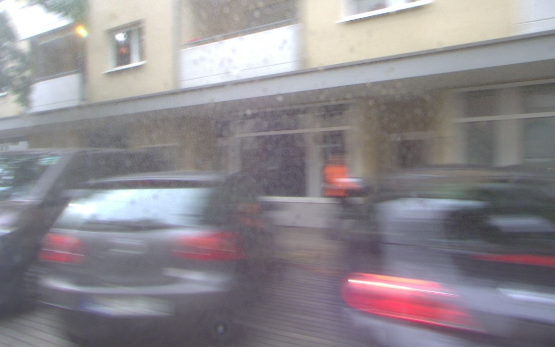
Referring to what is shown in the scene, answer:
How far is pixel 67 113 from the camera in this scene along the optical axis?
1320 centimetres

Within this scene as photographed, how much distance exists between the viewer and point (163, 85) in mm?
12907

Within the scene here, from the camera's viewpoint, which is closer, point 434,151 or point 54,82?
point 434,151

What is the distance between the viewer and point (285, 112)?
37.9ft

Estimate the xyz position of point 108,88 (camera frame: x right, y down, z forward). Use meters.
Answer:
(-5.66, -2.73, 14.32)

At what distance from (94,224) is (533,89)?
25.8 ft

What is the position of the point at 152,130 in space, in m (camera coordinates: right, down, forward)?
(-3.91, -1.30, 13.34)

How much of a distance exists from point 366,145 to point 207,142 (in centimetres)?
536

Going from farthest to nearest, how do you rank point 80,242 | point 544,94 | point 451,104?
point 451,104, point 544,94, point 80,242

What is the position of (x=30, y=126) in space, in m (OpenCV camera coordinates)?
(-8.59, -1.56, 14.88)

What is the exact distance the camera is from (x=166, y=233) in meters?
3.22

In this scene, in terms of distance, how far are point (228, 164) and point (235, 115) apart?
188cm

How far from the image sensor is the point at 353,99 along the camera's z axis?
9.68 meters

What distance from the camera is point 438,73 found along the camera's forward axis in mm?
7310

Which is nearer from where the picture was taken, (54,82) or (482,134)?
(482,134)

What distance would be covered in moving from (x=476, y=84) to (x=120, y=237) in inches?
297

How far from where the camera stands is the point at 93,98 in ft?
48.5

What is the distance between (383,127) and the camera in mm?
10265

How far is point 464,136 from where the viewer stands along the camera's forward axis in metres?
8.47

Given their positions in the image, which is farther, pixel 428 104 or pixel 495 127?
pixel 428 104

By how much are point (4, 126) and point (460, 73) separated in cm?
1514

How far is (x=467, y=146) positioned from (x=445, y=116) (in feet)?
2.40

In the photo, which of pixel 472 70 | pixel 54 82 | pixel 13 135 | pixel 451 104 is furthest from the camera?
pixel 13 135
